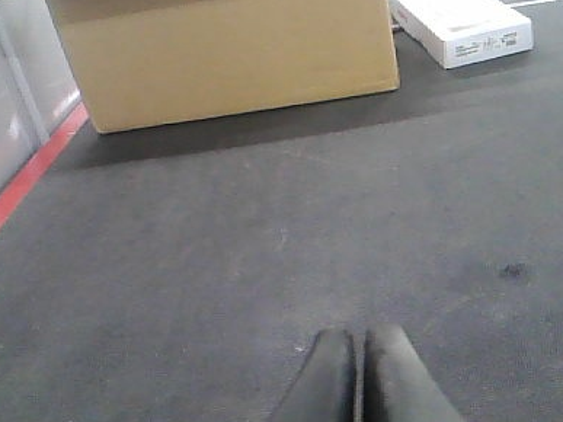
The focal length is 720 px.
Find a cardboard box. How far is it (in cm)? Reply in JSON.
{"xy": [265, 18], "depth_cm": 97.4}
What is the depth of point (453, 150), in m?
0.82
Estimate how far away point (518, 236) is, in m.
0.64
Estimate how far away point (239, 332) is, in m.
0.58
